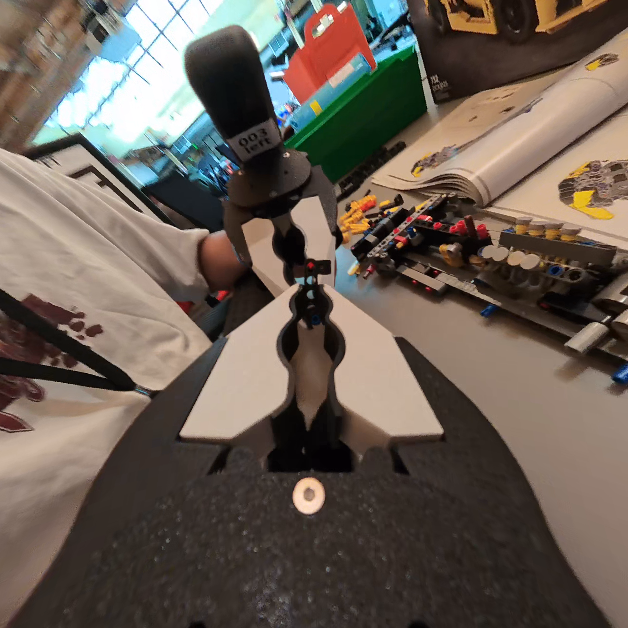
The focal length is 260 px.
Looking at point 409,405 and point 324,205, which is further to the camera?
point 324,205

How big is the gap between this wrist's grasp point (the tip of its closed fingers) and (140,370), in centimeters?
26.4

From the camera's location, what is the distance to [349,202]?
44.4cm

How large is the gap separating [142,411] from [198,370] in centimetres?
1.7

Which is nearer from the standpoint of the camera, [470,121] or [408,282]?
[408,282]

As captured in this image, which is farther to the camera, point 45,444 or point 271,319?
point 45,444

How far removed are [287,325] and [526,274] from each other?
153 millimetres

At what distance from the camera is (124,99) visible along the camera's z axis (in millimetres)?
4704

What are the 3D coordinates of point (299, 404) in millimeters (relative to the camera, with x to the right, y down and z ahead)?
(-12, 75, 219)

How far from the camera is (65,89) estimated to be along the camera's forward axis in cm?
370.4

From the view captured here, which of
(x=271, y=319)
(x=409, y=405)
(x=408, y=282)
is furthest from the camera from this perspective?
(x=408, y=282)

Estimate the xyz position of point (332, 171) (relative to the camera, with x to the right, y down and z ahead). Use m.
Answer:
(0.037, -0.292, 0.540)

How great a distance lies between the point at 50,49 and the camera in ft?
11.231

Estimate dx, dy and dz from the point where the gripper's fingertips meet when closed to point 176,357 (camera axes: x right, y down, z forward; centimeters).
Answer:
(-17.5, 7.1, 18.5)

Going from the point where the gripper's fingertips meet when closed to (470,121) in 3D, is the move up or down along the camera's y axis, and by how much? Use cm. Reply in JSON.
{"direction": "up", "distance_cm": 24.7}

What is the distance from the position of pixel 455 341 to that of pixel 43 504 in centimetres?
31.9

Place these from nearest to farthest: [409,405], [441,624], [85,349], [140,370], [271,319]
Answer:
[441,624] < [409,405] < [271,319] < [85,349] < [140,370]

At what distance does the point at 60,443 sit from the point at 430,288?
12.54 inches

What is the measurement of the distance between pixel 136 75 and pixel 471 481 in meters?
6.929

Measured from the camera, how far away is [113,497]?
5.3 cm

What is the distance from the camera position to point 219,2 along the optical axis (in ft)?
14.459

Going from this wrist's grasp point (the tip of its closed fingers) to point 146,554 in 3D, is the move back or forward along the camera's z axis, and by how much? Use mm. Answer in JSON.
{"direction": "back", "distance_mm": 110}

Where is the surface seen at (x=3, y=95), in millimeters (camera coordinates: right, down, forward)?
(-4202, -2960, 3561)

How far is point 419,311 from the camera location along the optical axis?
20.7 centimetres

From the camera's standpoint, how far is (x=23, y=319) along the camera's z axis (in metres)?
0.235

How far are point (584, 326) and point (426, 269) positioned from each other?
11.5cm

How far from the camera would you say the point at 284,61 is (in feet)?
15.924
